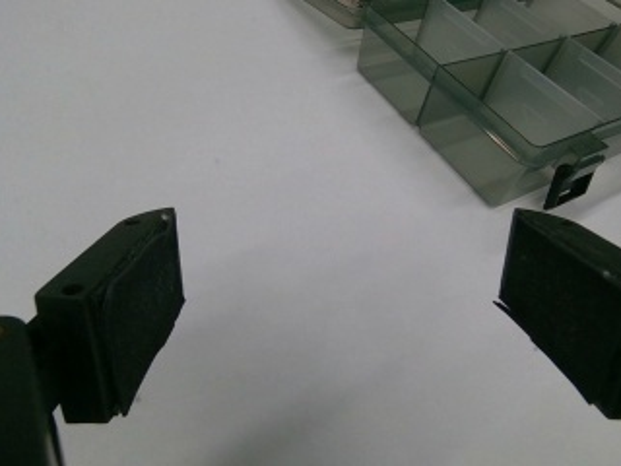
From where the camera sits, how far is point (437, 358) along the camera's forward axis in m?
0.158

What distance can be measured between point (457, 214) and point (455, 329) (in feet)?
0.200

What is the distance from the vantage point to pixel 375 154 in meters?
0.222

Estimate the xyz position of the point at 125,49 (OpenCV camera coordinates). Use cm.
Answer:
(-11.0, -10.9, 25.1)

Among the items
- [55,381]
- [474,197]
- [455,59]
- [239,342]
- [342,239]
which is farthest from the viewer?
[455,59]

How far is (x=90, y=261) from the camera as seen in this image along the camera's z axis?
77 millimetres

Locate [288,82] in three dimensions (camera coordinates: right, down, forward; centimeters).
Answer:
(-1.3, -9.0, 25.1)

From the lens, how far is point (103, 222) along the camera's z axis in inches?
6.97

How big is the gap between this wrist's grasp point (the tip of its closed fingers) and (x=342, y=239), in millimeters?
75

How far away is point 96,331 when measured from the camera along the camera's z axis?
68mm

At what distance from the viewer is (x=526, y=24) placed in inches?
10.07

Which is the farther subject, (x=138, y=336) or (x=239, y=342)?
(x=239, y=342)

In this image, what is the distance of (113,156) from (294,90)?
10.6 centimetres

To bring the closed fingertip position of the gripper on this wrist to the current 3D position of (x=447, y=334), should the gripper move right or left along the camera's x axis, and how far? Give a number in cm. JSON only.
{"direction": "right", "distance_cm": 4.2}

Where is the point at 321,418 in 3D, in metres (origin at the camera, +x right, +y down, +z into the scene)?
(0.004, 0.062, 0.141)

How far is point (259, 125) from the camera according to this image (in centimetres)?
22.5

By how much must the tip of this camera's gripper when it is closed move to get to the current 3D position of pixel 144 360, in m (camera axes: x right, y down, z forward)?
(-0.044, 0.023, -0.028)

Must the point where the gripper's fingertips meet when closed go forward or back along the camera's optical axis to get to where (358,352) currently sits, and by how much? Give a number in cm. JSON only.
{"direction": "forward", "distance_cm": 4.5}

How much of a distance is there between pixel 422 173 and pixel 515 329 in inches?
3.47

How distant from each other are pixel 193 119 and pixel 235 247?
0.278ft

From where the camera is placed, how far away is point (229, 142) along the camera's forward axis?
0.704 feet

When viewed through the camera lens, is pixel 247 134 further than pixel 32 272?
Yes

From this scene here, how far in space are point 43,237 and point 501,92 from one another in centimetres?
23.4

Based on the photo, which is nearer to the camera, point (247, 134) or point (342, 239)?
point (342, 239)

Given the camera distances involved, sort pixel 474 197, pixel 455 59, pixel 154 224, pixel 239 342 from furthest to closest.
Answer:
pixel 455 59
pixel 474 197
pixel 239 342
pixel 154 224

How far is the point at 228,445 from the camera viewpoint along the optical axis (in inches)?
5.22

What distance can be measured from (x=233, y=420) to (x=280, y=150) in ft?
0.426
